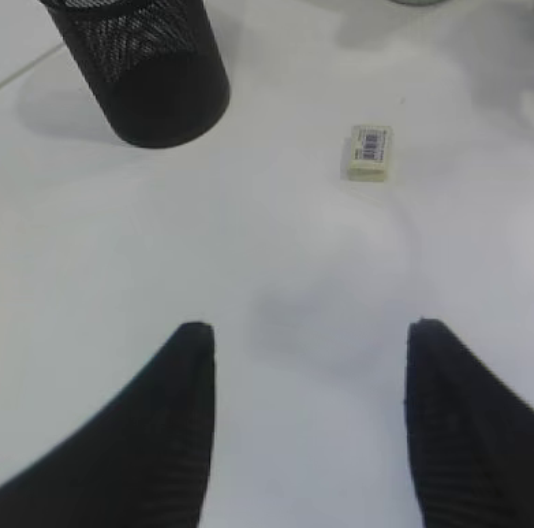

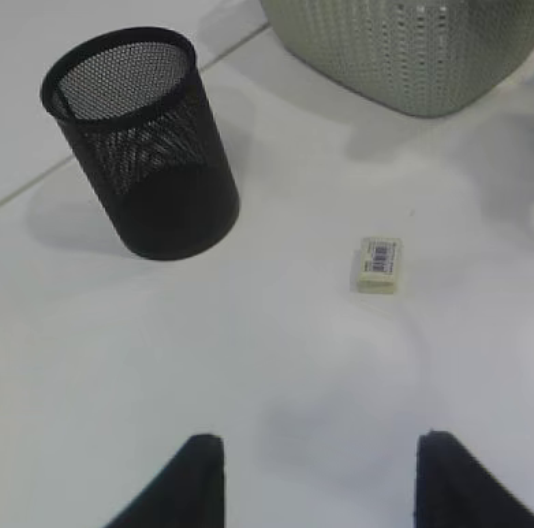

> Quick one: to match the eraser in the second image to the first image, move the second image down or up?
up
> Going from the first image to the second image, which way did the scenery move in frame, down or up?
down
